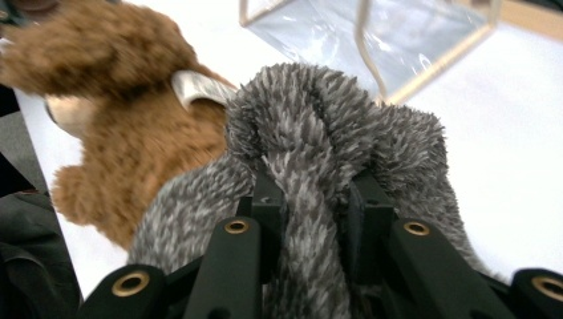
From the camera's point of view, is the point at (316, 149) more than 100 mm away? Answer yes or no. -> no
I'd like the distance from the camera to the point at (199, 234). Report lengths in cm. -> 9
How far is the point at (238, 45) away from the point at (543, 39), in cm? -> 35
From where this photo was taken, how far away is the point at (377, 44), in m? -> 0.34
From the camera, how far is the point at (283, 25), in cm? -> 39
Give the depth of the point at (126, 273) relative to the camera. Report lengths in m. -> 0.06
